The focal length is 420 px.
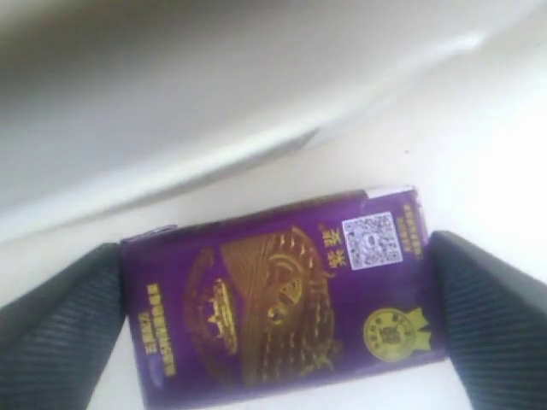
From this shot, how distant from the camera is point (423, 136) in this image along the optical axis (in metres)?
0.155

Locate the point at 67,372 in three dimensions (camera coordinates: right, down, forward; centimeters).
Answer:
(-4.3, 3.9, 8.9)

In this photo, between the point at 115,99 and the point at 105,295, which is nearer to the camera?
the point at 105,295

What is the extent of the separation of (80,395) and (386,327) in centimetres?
7.2

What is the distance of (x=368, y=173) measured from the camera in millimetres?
154

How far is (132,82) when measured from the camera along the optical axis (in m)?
0.163

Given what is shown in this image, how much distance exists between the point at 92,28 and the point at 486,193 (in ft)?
0.525

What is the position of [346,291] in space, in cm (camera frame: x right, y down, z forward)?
(1.8, 2.6, 10.3)

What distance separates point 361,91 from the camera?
157mm

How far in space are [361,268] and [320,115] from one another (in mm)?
71

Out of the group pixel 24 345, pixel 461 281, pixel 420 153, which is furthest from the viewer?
pixel 420 153

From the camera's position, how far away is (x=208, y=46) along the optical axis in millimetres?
162

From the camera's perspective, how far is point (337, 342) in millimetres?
71

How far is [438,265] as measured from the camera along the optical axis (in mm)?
107

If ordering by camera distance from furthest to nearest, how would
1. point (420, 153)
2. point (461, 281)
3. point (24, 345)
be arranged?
1. point (420, 153)
2. point (461, 281)
3. point (24, 345)

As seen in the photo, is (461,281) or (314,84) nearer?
(461,281)

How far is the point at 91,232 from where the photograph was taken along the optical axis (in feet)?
0.517

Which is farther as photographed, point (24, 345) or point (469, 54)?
point (469, 54)

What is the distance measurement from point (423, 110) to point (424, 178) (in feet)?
0.083

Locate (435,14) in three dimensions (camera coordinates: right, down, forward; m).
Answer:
(0.061, -0.064, 0.159)

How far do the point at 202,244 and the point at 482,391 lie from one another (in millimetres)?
72

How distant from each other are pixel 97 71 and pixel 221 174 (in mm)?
63

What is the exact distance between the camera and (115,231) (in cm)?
15.7
